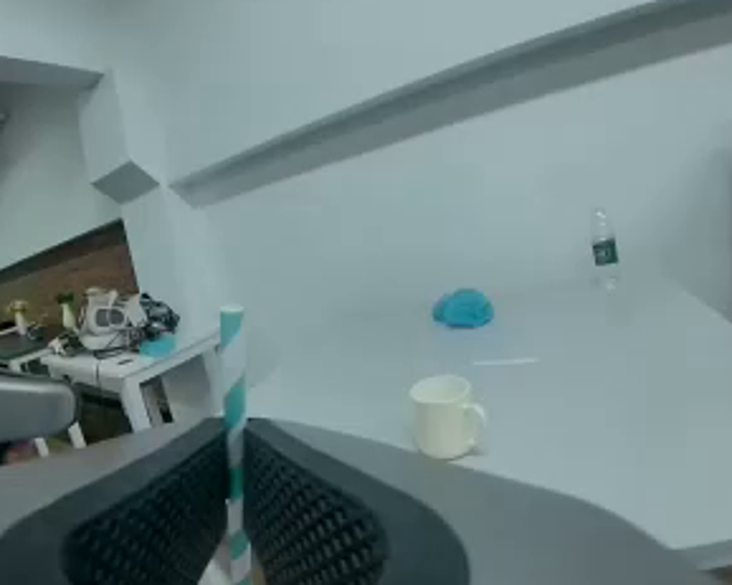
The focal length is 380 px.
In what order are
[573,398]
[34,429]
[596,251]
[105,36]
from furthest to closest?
[105,36], [596,251], [573,398], [34,429]

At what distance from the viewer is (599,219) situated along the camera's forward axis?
3.376ft

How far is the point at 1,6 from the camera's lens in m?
0.83

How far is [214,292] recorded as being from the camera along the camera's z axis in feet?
5.90

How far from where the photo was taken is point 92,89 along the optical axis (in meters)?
1.39

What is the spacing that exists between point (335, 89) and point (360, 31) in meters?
0.23

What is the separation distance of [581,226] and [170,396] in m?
2.04

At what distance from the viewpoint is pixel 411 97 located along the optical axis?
1319 mm

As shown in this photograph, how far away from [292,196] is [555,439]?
1.33m

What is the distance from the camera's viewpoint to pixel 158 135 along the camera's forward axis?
153.1 cm

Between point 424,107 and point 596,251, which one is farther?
point 424,107

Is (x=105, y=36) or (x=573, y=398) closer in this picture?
(x=573, y=398)

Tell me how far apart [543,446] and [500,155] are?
41.64 inches

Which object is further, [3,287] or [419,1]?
[3,287]

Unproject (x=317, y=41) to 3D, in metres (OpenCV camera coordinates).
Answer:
(-0.129, -0.906, 1.218)

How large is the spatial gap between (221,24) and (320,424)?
1.57 m

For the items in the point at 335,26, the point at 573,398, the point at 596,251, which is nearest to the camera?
the point at 573,398

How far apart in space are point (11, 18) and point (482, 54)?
1875mm

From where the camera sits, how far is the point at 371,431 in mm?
629

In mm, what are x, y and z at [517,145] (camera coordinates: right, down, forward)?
(532, -474, 1267)

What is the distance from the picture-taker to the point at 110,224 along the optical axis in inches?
74.86

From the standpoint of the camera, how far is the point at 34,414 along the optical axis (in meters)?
0.12

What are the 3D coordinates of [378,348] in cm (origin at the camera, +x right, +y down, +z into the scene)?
(3.5, 14.6, 103.4)
